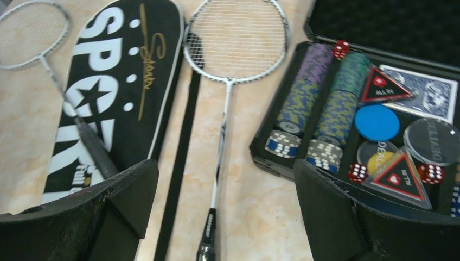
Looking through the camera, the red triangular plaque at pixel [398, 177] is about 10.4 in away.
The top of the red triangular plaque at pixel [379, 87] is 2.9 in above the table.
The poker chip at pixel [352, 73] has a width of 1.4 in.
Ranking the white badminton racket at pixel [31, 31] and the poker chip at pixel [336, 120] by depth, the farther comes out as the white badminton racket.
